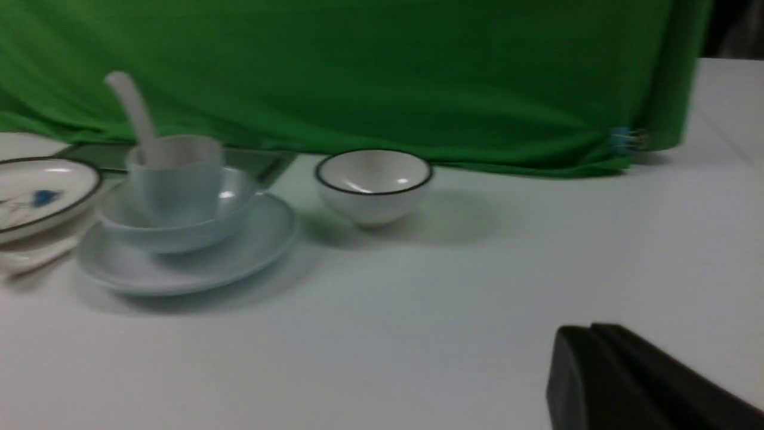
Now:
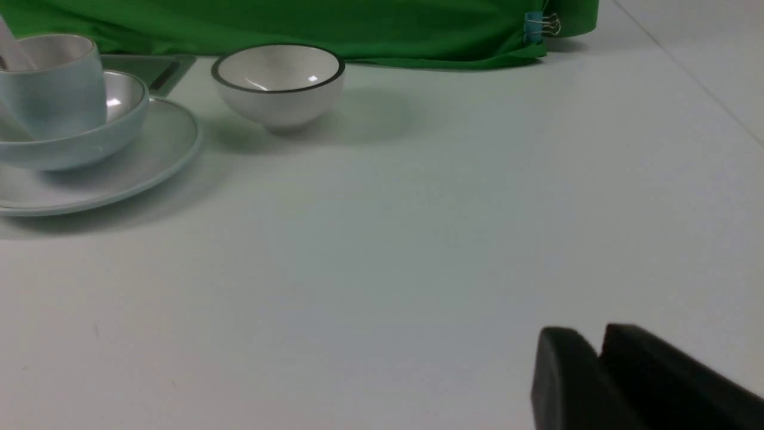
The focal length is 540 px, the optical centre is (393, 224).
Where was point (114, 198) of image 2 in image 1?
[217, 284]
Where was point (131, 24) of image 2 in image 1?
[245, 123]
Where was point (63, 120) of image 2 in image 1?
[182, 210]
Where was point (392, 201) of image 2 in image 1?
[471, 306]
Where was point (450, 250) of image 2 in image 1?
[529, 363]
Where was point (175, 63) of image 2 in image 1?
[280, 159]
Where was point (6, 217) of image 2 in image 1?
[118, 294]
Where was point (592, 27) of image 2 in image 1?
[679, 143]
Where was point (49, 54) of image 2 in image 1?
[177, 151]
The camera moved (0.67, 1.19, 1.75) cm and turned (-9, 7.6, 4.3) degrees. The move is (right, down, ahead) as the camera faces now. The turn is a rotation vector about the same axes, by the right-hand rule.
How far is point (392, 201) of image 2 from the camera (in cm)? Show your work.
In image 1: (471, 306)
Lens distortion: small
Without the rotation = (471, 306) rotated by (9, -7.6, -4.3) degrees = (401, 217)
Shift in y = 217 − 201 = 16 px
Pixels from centre = 217 − 224 = -7 px
Depth = (focal length × move down − pixels from centre × move ahead) ÷ shift = (540 × 1.19 − (-7) × 1.75) ÷ 16 = (642.6 − (-12.25)) ÷ 16 = 654.85 ÷ 16 = 40.9 cm
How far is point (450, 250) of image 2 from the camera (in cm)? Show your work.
In image 1: (529, 363)
Lens distortion: small
Without the rotation = (529, 363) rotated by (9, -7.6, -4.3) degrees = (459, 266)
Shift in y = 266 − 250 = 16 px
Pixels from centre = 266 − 224 = 42 px
Depth = (focal length × move down − pixels from centre × move ahead) ÷ shift = (540 × 1.19 − 42 × 1.75) ÷ 16 = (642.6 − 73.5) ÷ 16 = 569.1 ÷ 16 = 35.6 cm
